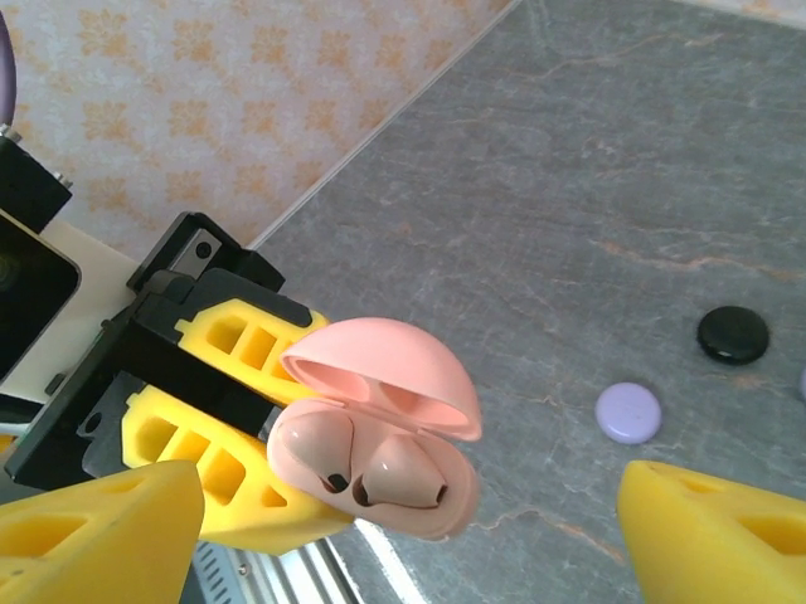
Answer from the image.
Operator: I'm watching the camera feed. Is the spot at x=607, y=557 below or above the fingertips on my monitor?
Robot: below
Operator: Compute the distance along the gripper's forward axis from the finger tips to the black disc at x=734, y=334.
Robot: about 26.4 cm
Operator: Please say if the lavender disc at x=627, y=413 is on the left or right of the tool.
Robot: right
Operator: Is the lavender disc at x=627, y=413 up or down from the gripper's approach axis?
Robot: down
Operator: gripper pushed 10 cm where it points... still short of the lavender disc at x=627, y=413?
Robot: yes
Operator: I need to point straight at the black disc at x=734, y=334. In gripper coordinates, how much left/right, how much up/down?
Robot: right by 25.7 cm / down by 12.1 cm
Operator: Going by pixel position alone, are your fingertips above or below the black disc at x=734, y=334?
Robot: below
